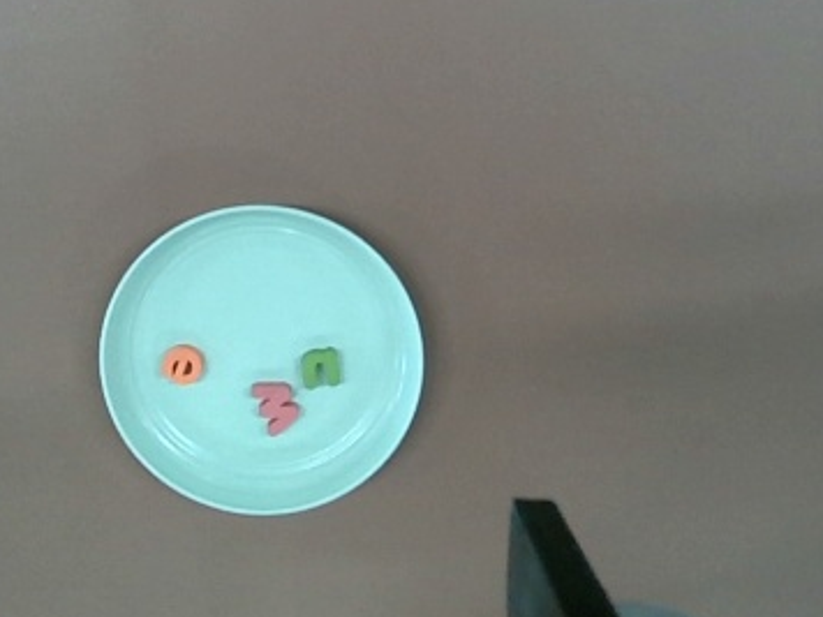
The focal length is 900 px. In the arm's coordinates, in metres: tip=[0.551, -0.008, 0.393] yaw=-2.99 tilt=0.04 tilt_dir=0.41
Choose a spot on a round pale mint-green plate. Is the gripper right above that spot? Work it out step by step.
Round pale mint-green plate: at (257, 287)
Spot straight below the gripper: (313, 214)
Gap right in the image ≈ -0.037 m
Gap up in the image ≈ -0.049 m
Image right, in the arm's axes = (cos(yaw), sin(yaw)) = (cos(-2.99), sin(-2.99)) = (-0.989, -0.151)
Image up, in the arm's axes = (-sin(yaw), cos(yaw)) = (0.151, -0.989)
Move = gap right · image right + gap up · image up = -0.037 · (-0.989, -0.151) + (-0.049) · (0.151, -0.989) = (0.029, 0.054) m
Target = tip + move = (0.551, -0.008) + (0.029, 0.054) = (0.580, 0.046) m
Distance to move = √(0.029² + 0.054²) = 0.061 m
Lined up (within 0.02 m)? 0.061 ≥ 0.02, so no
